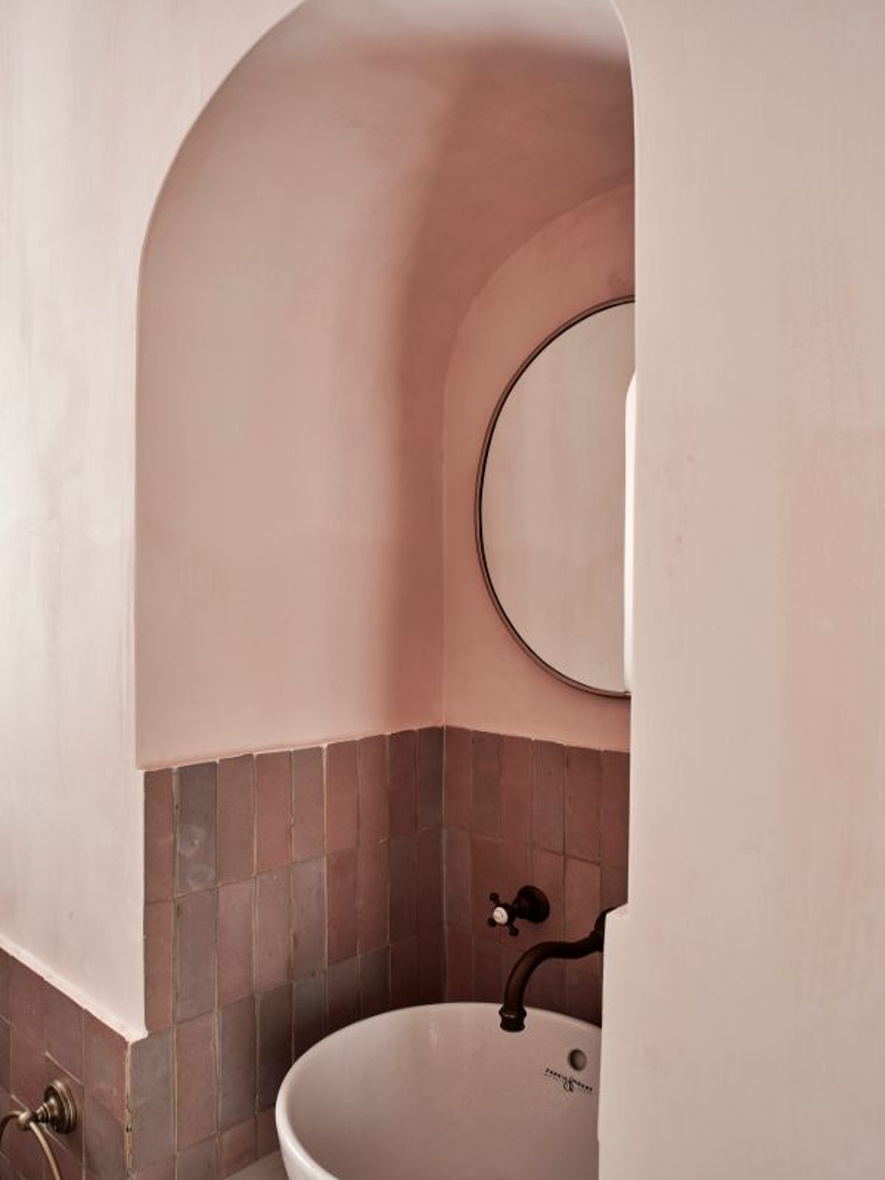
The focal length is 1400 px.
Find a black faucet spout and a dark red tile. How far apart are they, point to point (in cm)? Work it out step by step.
Black faucet spout: pixel (534, 962), depth ≈ 165.3 cm
Dark red tile: pixel (195, 1080), depth ≈ 174.6 cm
Gap across the image ≈ 45.1 cm
Depth gap = 174.6 − 165.3 = 9.3 cm
Distance = √(gap across the image² + depth gap²) = √(45.1² + 9.3²) = 46.0 cm
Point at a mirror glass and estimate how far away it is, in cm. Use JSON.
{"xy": [562, 500], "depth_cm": 190.8}
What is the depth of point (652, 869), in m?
1.307
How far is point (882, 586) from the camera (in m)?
1.206
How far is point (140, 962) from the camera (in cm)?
171.0
